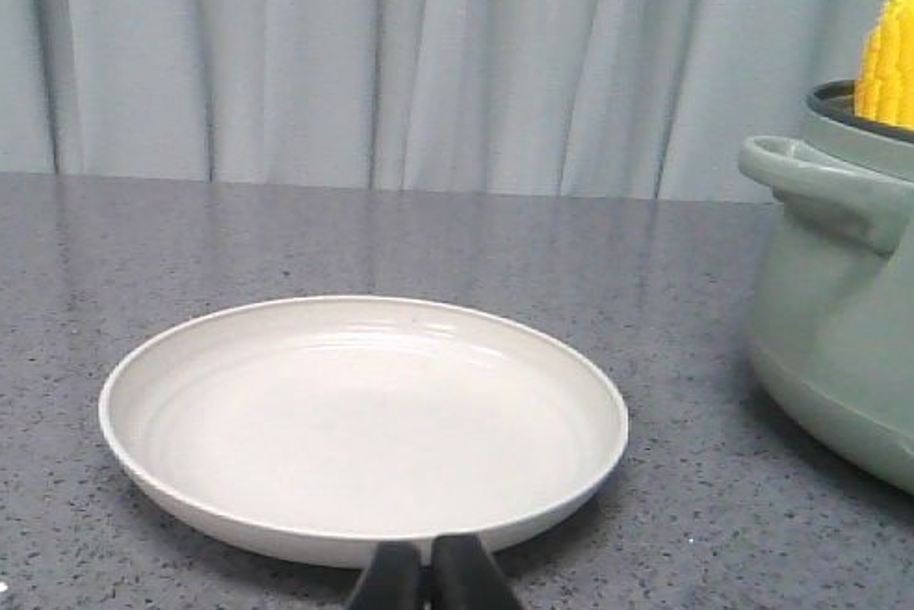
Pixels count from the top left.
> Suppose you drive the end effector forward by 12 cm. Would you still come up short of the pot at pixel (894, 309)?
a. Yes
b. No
a
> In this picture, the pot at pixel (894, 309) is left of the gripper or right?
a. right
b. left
a
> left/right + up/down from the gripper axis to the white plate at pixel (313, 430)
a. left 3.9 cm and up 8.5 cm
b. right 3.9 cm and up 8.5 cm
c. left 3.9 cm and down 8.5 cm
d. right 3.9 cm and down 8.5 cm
c
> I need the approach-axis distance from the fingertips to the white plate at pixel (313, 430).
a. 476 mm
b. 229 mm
b
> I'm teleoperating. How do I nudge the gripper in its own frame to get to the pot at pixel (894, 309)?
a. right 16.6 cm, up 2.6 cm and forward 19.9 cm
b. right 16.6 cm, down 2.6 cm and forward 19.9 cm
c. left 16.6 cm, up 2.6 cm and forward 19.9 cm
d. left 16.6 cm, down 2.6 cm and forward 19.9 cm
b
